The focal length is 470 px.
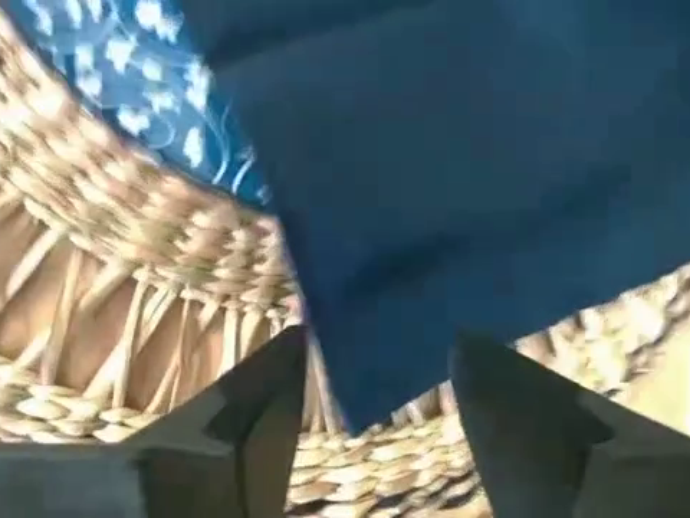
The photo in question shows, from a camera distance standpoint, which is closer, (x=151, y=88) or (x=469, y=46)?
(x=151, y=88)

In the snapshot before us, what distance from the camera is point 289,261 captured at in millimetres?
132

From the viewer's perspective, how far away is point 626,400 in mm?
181

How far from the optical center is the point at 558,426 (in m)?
0.06

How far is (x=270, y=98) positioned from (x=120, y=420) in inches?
3.76

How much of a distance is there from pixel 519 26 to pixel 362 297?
10.0 cm

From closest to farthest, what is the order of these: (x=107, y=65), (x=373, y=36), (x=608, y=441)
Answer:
1. (x=608, y=441)
2. (x=107, y=65)
3. (x=373, y=36)

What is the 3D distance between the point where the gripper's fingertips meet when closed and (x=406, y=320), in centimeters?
3.7

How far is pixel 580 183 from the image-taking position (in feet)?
0.54

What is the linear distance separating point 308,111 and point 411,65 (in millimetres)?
36

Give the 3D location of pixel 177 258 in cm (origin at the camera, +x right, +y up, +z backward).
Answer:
(-4.6, 0.0, -12.7)

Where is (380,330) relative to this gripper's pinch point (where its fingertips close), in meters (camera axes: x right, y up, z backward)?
(0.003, -0.002, -0.033)

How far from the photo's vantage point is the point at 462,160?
0.477 ft

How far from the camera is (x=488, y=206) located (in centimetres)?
15.0

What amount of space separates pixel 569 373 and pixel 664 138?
0.312 feet

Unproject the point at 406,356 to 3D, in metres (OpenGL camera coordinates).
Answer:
(0.019, -0.030, -0.146)

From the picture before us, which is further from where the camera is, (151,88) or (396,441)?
(396,441)

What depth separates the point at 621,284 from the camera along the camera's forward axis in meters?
0.17

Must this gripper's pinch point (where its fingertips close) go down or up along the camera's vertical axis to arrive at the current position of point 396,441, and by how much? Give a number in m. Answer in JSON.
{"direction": "down", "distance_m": 0.039}

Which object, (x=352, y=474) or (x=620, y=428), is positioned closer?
(x=620, y=428)

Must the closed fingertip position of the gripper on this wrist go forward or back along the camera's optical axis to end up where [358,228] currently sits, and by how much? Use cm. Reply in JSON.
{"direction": "forward", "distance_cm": 2.6}

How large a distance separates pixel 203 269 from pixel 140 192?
0.03m

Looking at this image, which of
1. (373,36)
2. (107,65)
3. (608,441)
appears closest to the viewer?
(608,441)

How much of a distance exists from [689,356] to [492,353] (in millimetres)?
154

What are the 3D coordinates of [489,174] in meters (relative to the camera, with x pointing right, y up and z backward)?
(0.046, 0.027, -0.150)

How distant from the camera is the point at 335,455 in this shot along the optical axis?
14.3 cm

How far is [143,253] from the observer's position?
0.409 ft
